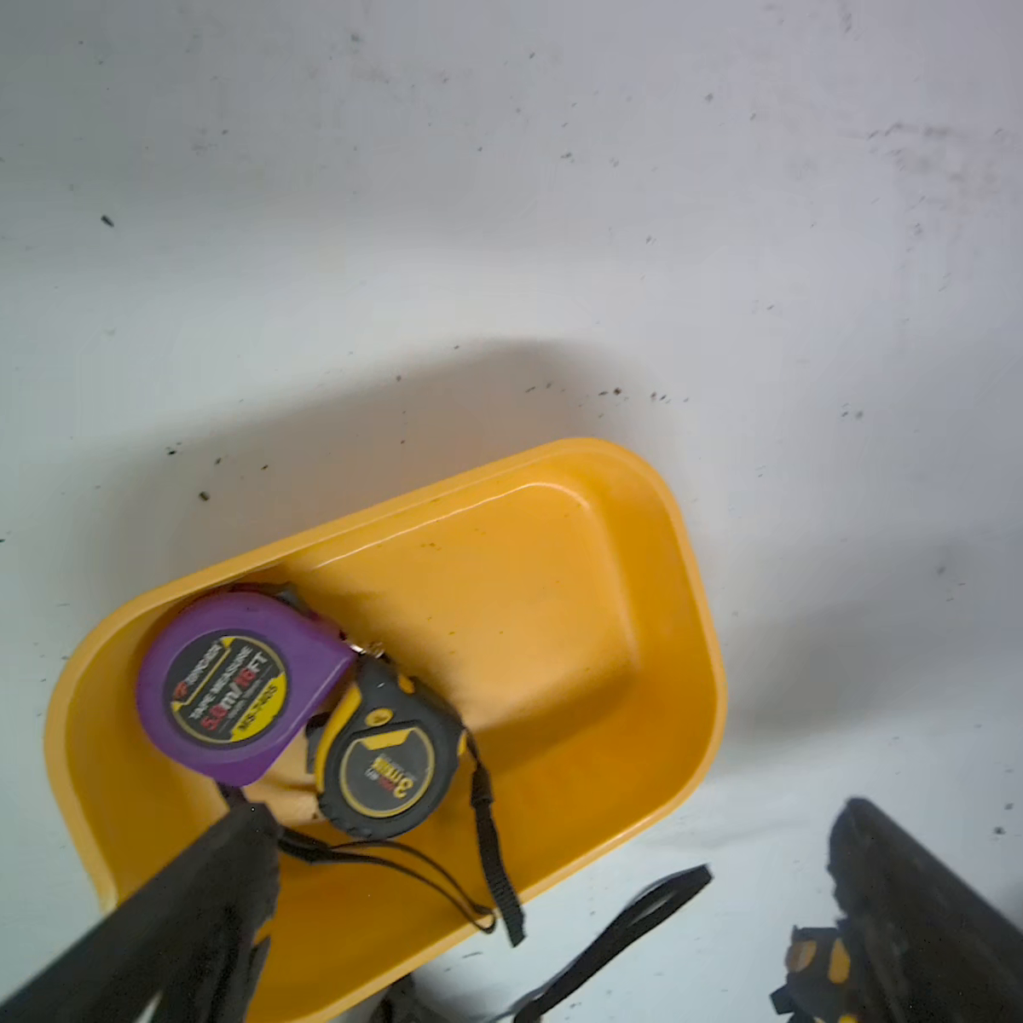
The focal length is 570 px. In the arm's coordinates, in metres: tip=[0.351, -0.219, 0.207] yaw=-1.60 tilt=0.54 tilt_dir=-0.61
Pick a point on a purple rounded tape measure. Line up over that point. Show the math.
Purple rounded tape measure: pixel (237, 683)
Spot straight below the gripper: (429, 605)
Error right in the image ≈ -0.078 m
Error up in the image ≈ -0.018 m
Image right, in the arm's axes = (cos(yaw), sin(yaw)) = (cos(-1.60), sin(-1.60)) = (-0.029, -1.000)
Image up, in the arm's axes = (-sin(yaw), cos(yaw)) = (1.000, -0.029)
Move = error right * image right + error up * image up = -0.078 * (-0.029, -1.000) + (-0.018) * (1.000, -0.029) = (-0.016, 0.079) m
Goal = tip + move = (0.351, -0.219) + (-0.016, 0.079) = (0.335, -0.140) m
Length of the move = sqrt((-0.016)^2 + 0.079^2) = 0.081 m
Already lined up (within 0.02 m)? 0.081 >= 0.02, so no
